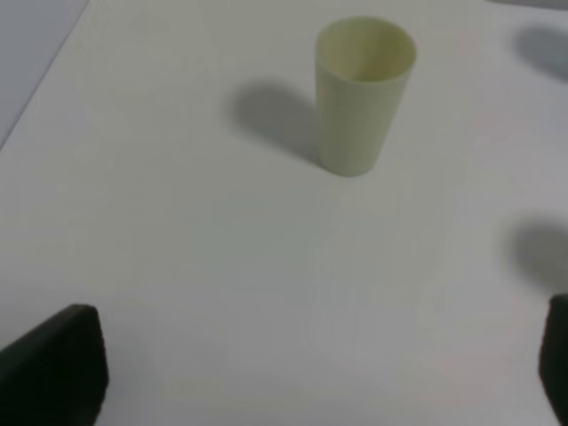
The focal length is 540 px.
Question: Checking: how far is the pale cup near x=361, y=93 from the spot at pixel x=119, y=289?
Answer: Looks like 7.7 in.

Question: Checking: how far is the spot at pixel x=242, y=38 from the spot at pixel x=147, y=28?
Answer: Looks like 3.7 in.

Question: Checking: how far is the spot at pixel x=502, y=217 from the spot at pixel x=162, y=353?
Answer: Looks like 9.9 in.

